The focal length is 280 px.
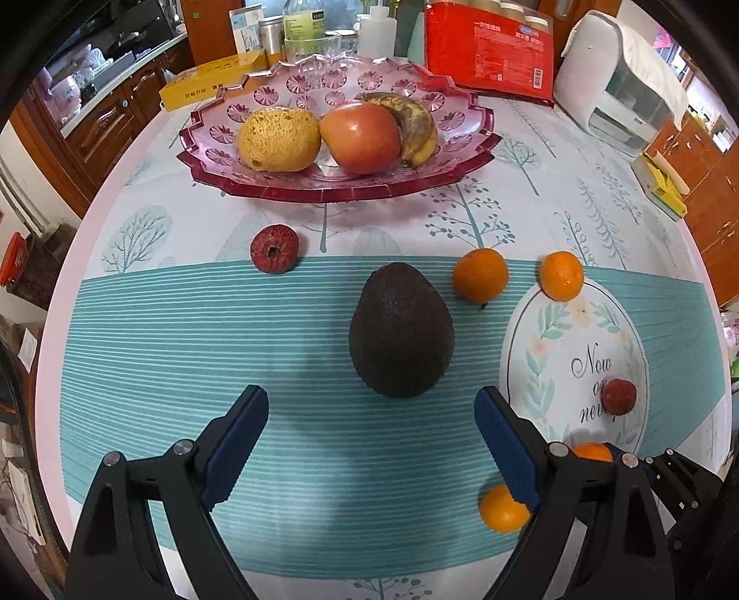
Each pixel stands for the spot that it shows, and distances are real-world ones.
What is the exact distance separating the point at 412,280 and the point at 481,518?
0.499 ft

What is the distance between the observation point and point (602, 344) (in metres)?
0.19

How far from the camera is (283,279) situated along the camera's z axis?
0.20 meters

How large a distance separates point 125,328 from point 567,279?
361 mm

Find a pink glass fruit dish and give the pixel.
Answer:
[208, 139]

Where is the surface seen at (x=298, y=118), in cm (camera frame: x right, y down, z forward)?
(-5.4, -15.2, 17.9)

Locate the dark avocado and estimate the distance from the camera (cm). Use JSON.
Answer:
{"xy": [401, 330], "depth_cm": 13.2}

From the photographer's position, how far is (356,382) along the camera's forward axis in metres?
0.17

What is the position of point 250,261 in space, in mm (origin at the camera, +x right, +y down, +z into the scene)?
(-89, -39, 202)

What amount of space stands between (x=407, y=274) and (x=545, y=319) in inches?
5.18

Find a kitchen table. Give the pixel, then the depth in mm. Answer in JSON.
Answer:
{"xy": [139, 323], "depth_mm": 178}

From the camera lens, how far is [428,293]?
5.77 inches

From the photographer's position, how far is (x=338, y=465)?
155 mm

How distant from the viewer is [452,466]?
15.6 cm

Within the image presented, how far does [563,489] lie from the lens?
2.01 inches

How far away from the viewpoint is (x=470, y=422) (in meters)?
0.17

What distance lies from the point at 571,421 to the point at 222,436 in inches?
9.01

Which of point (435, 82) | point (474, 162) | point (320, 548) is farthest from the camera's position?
point (435, 82)

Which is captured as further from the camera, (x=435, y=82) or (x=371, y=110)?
(x=435, y=82)
